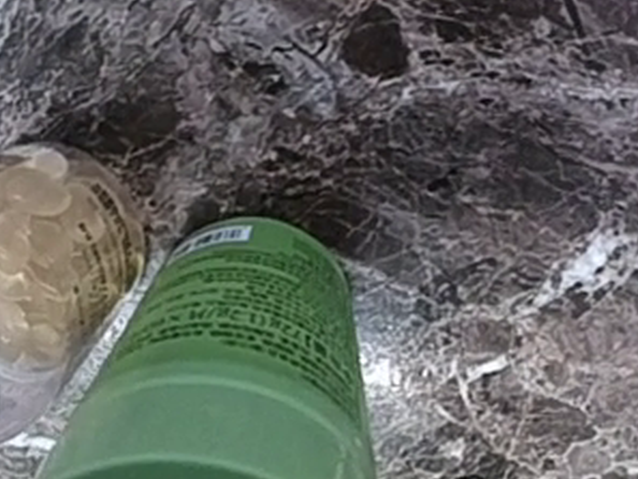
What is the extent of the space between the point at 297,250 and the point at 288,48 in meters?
0.047

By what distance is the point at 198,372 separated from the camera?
0.096 m

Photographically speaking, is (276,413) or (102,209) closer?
(276,413)

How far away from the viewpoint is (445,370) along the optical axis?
190 millimetres

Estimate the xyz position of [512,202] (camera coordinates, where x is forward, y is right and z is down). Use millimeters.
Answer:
(178, 48, -8)

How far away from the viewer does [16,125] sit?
0.568ft

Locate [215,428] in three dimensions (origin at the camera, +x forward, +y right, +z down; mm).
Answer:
(85, -12, 22)

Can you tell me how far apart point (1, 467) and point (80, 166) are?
0.338 ft

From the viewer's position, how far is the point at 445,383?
191mm

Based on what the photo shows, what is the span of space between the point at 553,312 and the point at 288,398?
0.111 meters

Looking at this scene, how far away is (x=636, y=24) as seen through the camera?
0.166 m

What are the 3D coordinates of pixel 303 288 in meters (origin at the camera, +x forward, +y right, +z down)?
(0.139, -0.003, 0.009)

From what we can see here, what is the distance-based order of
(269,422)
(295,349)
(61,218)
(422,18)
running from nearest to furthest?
(269,422), (295,349), (61,218), (422,18)

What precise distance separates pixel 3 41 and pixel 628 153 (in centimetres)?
16.0

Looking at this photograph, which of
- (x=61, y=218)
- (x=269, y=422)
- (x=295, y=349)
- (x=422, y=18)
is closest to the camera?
(x=269, y=422)

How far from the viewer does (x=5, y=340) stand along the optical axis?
4.22 inches

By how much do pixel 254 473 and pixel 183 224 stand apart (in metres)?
0.109

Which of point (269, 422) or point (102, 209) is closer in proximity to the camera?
point (269, 422)

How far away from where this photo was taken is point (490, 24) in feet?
0.545

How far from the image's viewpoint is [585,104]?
6.74 inches

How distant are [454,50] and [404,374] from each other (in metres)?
0.083

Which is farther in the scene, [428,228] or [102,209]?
[428,228]

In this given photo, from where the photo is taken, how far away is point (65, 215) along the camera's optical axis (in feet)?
0.453
